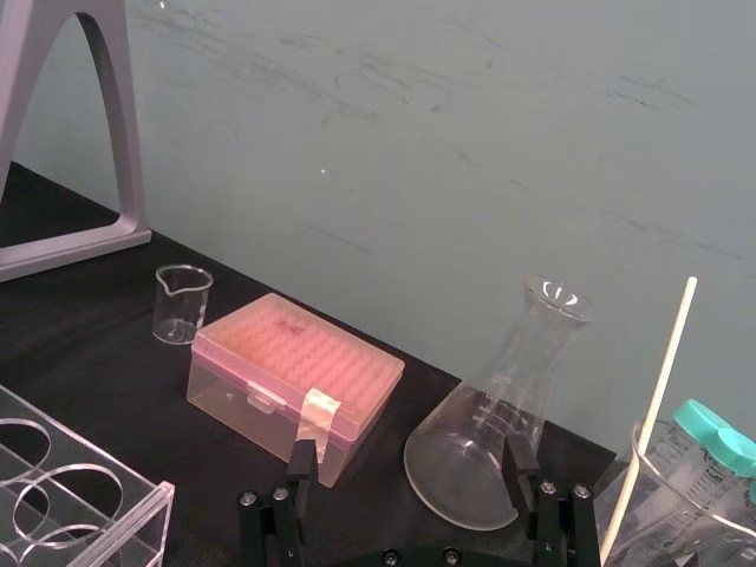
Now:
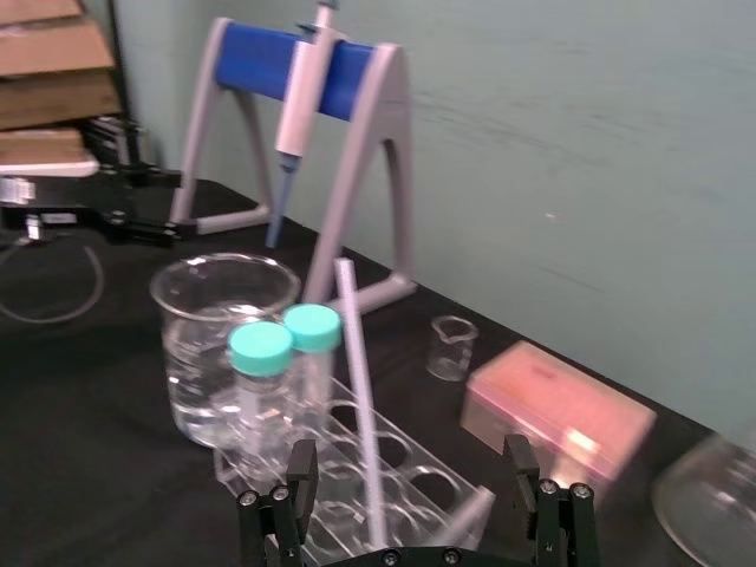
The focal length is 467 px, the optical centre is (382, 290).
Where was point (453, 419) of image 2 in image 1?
[176, 393]
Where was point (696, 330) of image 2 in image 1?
[453, 290]
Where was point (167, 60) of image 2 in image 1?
out of view
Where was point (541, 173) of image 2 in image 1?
[313, 123]
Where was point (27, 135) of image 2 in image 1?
out of view
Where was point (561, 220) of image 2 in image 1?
[333, 176]
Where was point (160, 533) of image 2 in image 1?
out of view
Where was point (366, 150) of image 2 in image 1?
[40, 18]
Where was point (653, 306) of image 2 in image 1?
[418, 267]
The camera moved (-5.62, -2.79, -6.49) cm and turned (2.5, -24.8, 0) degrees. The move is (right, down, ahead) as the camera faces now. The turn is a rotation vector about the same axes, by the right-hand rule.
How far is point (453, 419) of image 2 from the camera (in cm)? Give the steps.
In image 1: (176, 393)
Lens distortion: small
Without the rotation = (176, 393) rotated by (-2.5, 24.8, 0) degrees = (389, 405)
Disparity in x = 389 − 453 = -64 px
Pixels from centre = 389 − 382 = 7 px
Depth = (focal length × move right − pixels from centre × move ahead) ÷ disparity = (467 × (-5.62) − 7 × (-6.49)) ÷ (-64) = (-2624.54 − (-45.43)) ÷ (-64) = -2579.11 ÷ (-64) = 40.3 cm
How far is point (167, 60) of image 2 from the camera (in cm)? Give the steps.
In image 1: out of view, so can't triangulate
Depth by eye ≈ 138.2 cm
